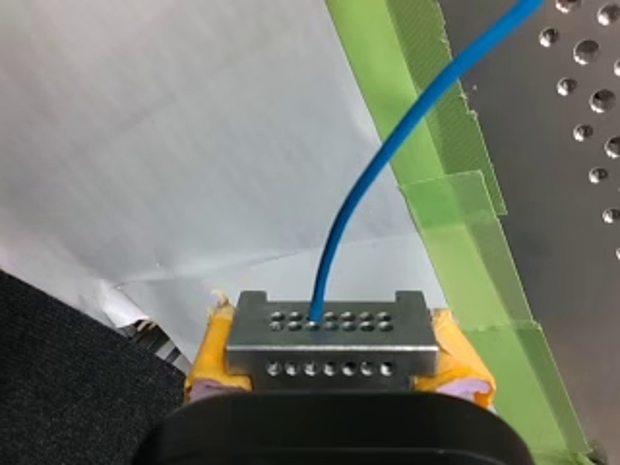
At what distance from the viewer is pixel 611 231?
0.25 meters

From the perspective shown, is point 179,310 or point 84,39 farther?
point 179,310

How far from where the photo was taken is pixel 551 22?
0.690 ft

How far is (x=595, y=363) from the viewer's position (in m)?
0.29

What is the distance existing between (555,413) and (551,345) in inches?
2.09

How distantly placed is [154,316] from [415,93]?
307 mm

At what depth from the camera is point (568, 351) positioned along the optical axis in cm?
29.3

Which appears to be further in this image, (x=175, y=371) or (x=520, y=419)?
(x=175, y=371)

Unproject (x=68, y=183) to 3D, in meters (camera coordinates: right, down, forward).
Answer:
(-0.159, -0.032, 0.391)

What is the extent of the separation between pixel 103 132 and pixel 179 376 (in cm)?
23.5

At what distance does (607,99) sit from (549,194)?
0.05m

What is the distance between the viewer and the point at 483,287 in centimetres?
29.1

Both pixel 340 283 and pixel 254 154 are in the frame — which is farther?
pixel 340 283

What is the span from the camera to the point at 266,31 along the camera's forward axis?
0.850 ft

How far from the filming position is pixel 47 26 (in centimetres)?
31.2

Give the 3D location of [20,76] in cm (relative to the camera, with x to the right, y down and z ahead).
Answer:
(-16.7, -9.0, 34.3)

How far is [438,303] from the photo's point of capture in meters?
0.31
